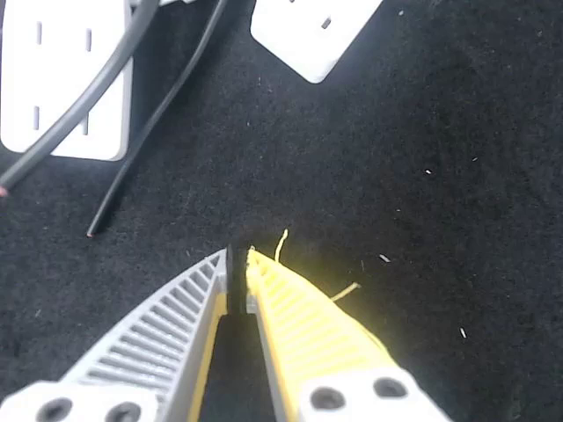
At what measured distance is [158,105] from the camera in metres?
0.132

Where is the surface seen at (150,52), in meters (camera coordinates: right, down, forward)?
(-0.040, -0.051, 0.133)

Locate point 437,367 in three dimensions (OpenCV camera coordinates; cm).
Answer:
(5.6, 5.4, 13.5)

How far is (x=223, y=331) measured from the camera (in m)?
0.128

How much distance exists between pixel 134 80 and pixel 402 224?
0.335 feet

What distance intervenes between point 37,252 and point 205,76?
0.078 meters

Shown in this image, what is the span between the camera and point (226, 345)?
0.128 metres

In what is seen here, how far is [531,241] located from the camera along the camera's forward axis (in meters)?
0.143

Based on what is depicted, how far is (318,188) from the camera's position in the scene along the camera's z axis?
136 mm

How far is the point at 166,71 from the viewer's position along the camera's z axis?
5.24 inches

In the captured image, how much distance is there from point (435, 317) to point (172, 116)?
0.111 m

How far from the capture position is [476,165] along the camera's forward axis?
143 mm

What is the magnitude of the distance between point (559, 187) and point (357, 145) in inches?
3.02

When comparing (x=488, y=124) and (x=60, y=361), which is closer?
(x=60, y=361)

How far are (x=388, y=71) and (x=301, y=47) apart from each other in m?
0.032

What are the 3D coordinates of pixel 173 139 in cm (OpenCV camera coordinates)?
(-3.2, -2.2, 13.2)

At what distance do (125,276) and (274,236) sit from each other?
4.9 cm

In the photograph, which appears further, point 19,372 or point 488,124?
point 488,124

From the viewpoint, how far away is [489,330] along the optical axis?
0.138 m

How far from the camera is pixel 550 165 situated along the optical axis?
0.479 feet
